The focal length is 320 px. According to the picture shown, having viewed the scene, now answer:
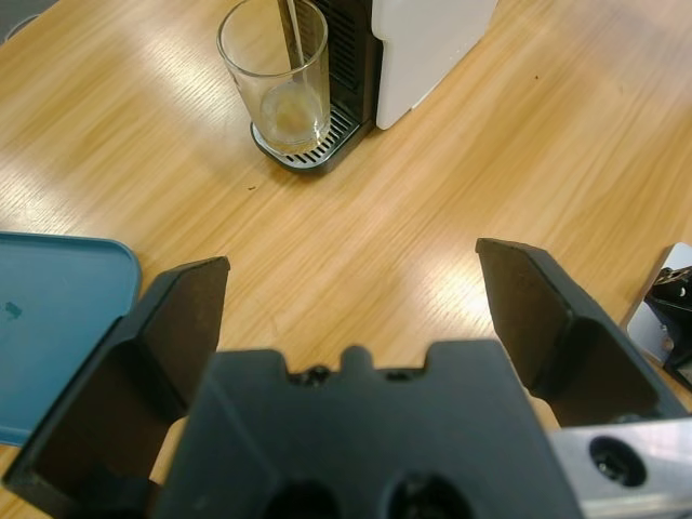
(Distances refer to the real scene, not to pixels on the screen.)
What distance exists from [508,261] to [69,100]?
445mm

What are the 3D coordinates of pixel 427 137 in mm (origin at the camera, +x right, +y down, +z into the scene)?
(74, -140, 316)

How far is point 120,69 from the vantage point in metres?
0.332

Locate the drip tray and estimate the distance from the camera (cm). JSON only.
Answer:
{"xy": [315, 162], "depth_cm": 28.0}

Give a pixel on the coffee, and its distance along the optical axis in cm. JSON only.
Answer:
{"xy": [293, 112], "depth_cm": 23.8}

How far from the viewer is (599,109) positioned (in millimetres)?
327

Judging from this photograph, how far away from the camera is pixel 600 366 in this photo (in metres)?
0.070

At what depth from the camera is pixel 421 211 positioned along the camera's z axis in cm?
29.8

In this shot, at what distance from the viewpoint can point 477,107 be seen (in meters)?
0.326

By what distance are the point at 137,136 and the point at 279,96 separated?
0.186 m

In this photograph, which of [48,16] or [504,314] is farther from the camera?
[48,16]

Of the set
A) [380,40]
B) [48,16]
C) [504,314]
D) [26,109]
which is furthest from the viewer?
[48,16]

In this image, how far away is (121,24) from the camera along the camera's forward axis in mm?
348

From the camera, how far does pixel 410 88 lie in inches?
11.30

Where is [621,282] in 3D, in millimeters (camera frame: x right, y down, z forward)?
(238, 2, 283)

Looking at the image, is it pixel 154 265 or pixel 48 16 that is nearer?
pixel 154 265

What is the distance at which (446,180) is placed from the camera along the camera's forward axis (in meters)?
0.306

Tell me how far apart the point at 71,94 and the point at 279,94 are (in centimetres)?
27.3

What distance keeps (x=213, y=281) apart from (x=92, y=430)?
5.5 cm
